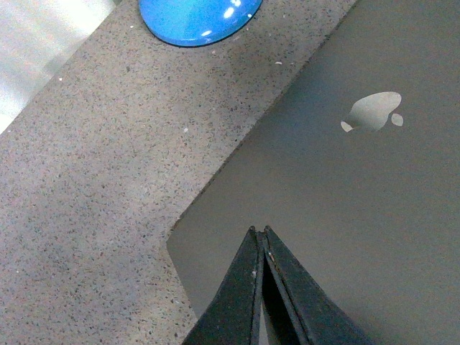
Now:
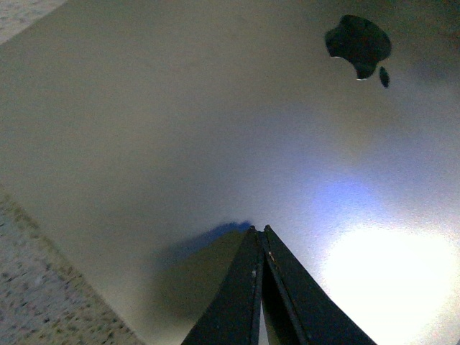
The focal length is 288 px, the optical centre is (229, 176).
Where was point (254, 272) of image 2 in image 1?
on the gripper
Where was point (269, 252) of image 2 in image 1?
on the gripper
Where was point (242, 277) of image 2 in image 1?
on the gripper
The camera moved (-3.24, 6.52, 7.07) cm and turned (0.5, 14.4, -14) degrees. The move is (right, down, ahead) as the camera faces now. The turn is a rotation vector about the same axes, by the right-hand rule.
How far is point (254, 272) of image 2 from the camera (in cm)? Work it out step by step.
Match in image 1: it moves with the camera, so can't triangulate
Depth ≈ 7.4 cm
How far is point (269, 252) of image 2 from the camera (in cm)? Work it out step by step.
Match in image 1: it moves with the camera, so can't triangulate
Depth ≈ 8.3 cm
